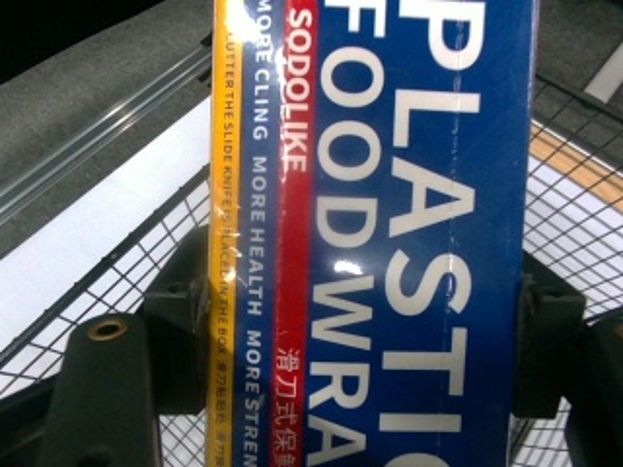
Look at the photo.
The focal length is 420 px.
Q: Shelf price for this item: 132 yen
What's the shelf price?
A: 132 yen
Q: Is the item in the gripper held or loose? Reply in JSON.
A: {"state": "held"}
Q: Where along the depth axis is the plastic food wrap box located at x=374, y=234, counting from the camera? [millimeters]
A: 64 mm
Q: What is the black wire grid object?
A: It looks like a wire mesh basket.
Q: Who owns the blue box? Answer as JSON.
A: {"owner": null, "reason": "can't tell from the photo"}
